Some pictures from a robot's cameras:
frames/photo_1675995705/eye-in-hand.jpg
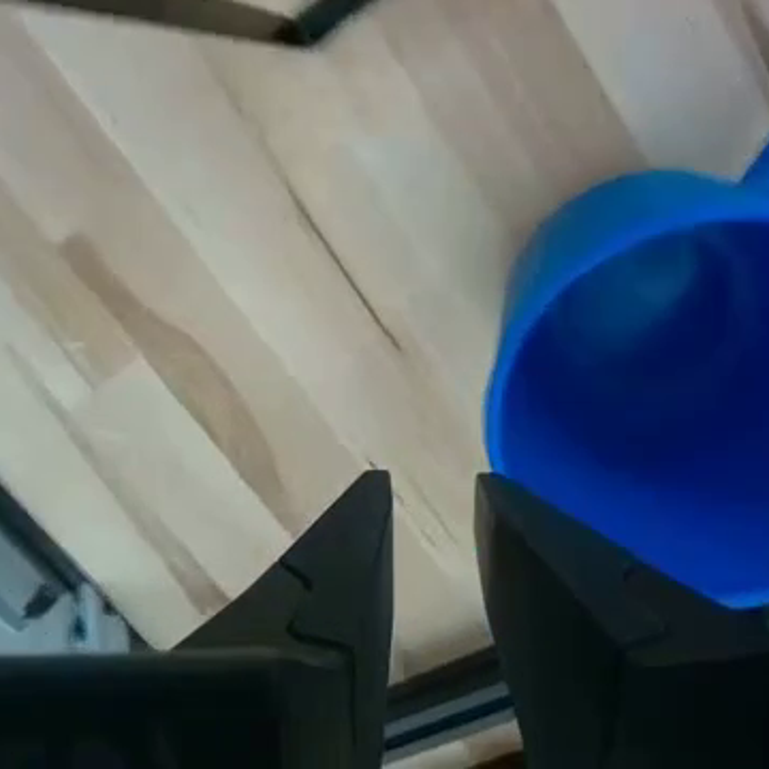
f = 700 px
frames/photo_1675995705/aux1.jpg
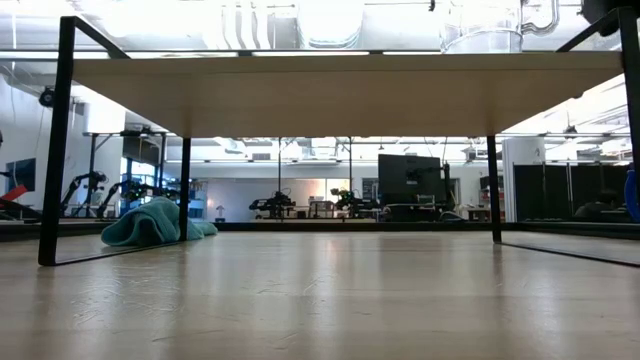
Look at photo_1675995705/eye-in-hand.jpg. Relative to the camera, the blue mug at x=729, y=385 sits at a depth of 19.3 centimeters.
